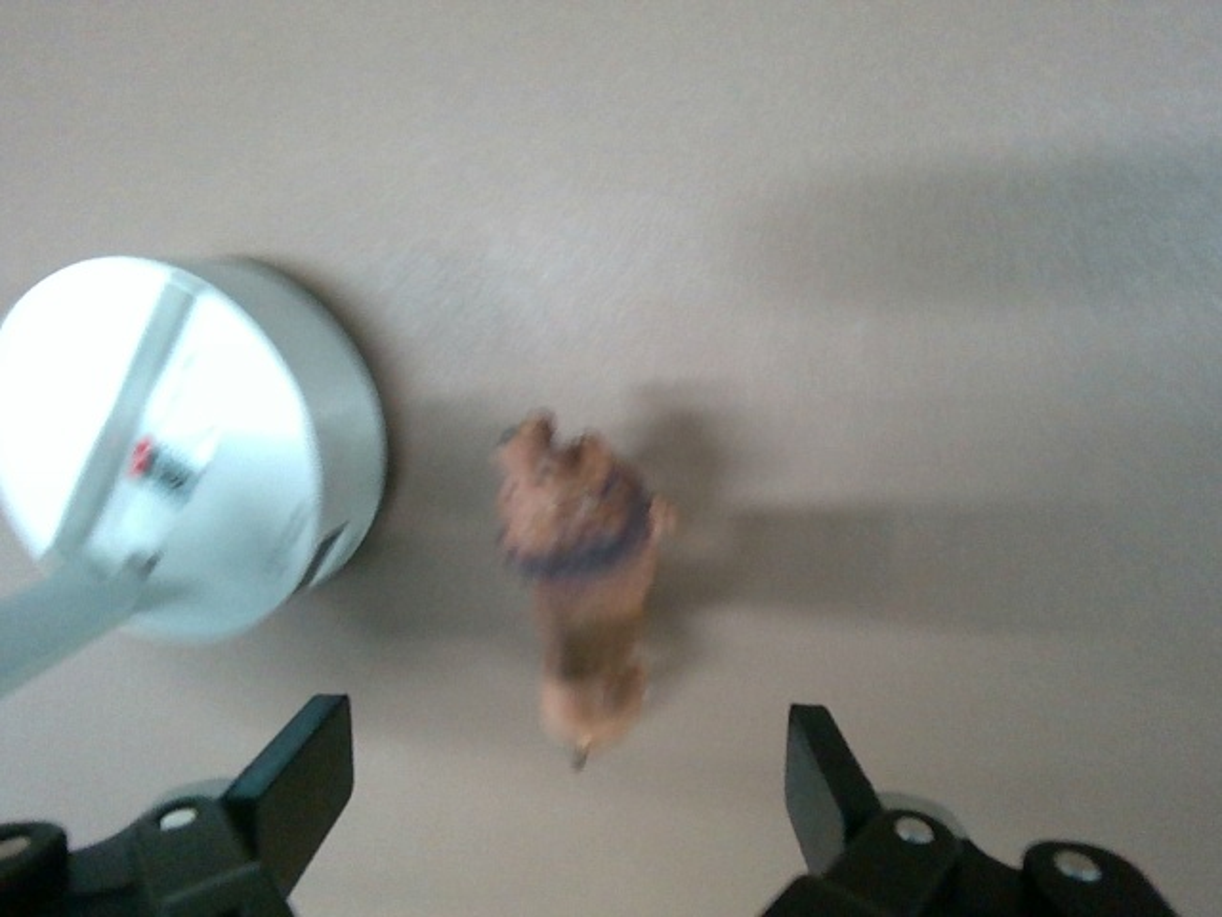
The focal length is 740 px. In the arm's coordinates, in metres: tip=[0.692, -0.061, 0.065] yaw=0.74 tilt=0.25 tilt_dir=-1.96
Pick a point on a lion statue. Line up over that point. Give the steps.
Lion statue: at (583, 575)
Spot straight below the gripper: (596, 695)
Offset right in the image ~ 0.002 m
Offset up in the image ~ 0.038 m
Image right, in the arm's axes = (cos(yaw), sin(yaw)) = (cos(0.74), sin(0.74)) = (0.738, 0.674)
Image up, in the arm's axes = (-sin(yaw), cos(yaw)) = (-0.674, 0.738)
Move = offset right * image right + offset up * image up = 0.002 * (0.738, 0.674) + 0.038 * (-0.674, 0.738) = (-0.024, 0.029) m
Goal = tip + move = (0.692, -0.061) + (-0.024, 0.029) = (0.668, -0.032) m
Distance to move = sqrt((-0.024)**2 + 0.029**2) = 0.038 m
Lined up already (within 0.02 m)? 0.038 >= 0.02, so no
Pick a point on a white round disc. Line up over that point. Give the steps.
White round disc: at (182, 440)
Spot straight below the gripper: (596, 695)
Offset right in the image ~ -0.133 m
Offset up in the image ~ 0.060 m
Image right, in the arm's axes = (cos(yaw), sin(yaw)) = (cos(0.74), sin(0.74)) = (0.738, 0.674)
Image up, in the arm's axes = (-sin(yaw), cos(yaw)) = (-0.674, 0.738)
Move = offset right * image right + offset up * image up = -0.133 * (0.738, 0.674) + 0.060 * (-0.674, 0.738) = (-0.139, -0.045) m
Goal = tip + move = (0.692, -0.061) + (-0.139, -0.045) = (0.553, -0.106) m
Distance to move = sqrt((-0.139)**2 + (-0.045)**2) = 0.146 m
Lined up already (within 0.02 m)? 0.146 >= 0.02, so no
